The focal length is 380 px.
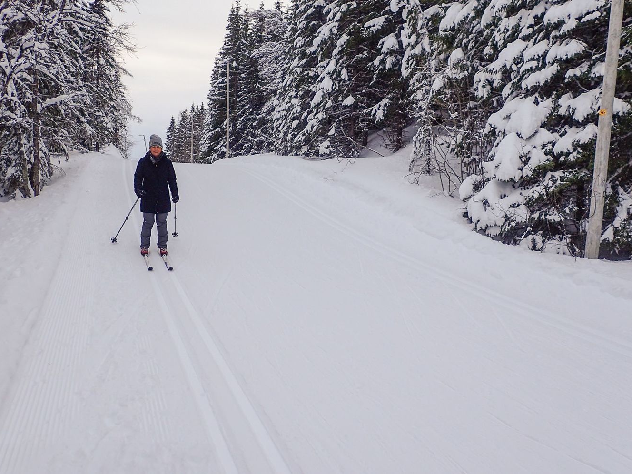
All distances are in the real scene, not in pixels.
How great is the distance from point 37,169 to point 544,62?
44.8ft

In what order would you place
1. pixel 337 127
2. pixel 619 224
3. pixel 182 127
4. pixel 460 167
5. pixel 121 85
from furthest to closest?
pixel 182 127 → pixel 121 85 → pixel 337 127 → pixel 460 167 → pixel 619 224

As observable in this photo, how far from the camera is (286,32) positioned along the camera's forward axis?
87.0 feet

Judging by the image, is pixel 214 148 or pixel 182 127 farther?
pixel 182 127

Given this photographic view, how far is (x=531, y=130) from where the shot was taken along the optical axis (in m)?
6.81

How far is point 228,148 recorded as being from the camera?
109 ft

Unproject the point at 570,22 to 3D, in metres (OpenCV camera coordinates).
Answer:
(4.35, -3.68, 6.38)

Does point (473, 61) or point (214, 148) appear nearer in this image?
point (473, 61)

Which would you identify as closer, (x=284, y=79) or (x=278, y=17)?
(x=284, y=79)

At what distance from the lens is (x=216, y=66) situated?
36.8 meters

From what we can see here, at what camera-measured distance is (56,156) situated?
15.7 meters

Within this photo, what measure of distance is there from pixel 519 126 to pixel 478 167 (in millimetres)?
2532

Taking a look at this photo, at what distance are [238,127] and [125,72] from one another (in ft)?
36.3

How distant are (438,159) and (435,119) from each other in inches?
88.0

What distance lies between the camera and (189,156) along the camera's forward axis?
5893cm

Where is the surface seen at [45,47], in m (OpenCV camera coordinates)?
(-7.53, -5.27, 10.58)

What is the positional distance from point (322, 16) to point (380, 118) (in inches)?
315

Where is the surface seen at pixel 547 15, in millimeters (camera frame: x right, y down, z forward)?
(4139, -3971, 6682)

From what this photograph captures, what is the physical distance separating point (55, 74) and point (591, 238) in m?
14.4

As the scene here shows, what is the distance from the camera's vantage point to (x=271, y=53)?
31922 millimetres

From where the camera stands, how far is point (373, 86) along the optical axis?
50.4ft

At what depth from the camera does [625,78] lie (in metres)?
6.06

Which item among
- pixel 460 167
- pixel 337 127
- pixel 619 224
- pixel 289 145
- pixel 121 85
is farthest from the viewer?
pixel 121 85
